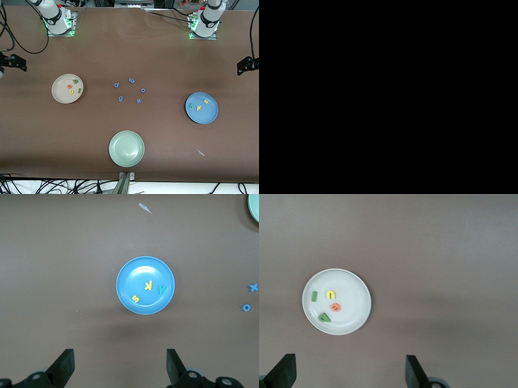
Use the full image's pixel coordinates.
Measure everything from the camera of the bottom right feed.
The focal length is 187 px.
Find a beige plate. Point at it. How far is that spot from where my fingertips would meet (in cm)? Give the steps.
Where the fingertips would meet: pixel (352, 359), depth ≈ 16.4 cm
Beige plate: pixel (354, 295), depth ≈ 55.5 cm
Ahead = object depth - fingertip depth = 55.5 - 16.4 = 39.1 cm
Right of the fingertips ≈ -2.1 cm
Down from the fingertips ≈ -4.7 cm
Total distance = sqrt(ahead^2 + right^2 + down^2) = sqrt(39.1^2 + (-2.1)^2 + (-4.7)^2) = 39.4 cm
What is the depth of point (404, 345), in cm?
59.0
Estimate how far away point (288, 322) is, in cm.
58.4
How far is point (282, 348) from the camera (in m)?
0.605
